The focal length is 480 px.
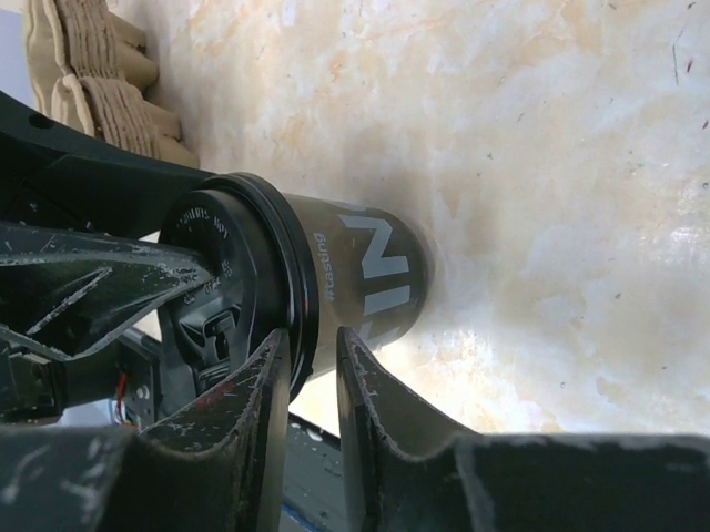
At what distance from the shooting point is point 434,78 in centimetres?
21.5

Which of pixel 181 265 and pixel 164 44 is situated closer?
pixel 181 265

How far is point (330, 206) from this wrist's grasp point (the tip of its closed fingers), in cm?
5.6

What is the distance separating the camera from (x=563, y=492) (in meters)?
0.032

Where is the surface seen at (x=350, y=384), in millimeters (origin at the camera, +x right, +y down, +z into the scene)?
(-1, 25, 103)

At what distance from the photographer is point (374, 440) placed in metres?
0.070

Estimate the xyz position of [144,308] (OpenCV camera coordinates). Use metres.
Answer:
(-0.082, 0.017, 0.181)

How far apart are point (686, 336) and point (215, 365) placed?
156 millimetres

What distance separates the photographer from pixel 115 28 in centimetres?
39.0

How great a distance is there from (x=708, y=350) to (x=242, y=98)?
0.285 m

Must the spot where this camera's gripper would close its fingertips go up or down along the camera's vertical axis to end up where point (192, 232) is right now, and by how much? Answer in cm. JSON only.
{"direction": "up", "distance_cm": 3.4}

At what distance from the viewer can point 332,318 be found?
0.160m

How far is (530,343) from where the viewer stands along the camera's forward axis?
0.638ft

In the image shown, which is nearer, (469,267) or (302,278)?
(302,278)

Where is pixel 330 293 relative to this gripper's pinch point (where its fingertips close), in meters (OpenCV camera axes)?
(0.004, -0.012, 0.011)

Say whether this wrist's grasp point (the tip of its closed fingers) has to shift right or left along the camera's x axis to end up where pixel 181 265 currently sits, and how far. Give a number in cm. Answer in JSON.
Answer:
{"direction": "left", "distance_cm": 4.8}

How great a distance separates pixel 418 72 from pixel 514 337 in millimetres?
124

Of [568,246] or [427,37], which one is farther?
[427,37]

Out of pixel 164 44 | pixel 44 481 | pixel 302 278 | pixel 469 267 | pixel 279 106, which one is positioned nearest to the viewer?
pixel 44 481

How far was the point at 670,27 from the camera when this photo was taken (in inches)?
6.07

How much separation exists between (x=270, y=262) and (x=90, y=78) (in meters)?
0.265

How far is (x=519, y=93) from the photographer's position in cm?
18.9

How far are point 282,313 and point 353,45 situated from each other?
161mm

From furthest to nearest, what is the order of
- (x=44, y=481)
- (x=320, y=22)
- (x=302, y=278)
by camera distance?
(x=320, y=22) > (x=302, y=278) > (x=44, y=481)

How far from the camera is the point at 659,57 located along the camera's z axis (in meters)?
0.157

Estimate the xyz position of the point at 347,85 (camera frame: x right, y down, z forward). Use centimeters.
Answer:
(-0.4, -9.4, 25.1)

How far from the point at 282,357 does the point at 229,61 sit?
273 mm
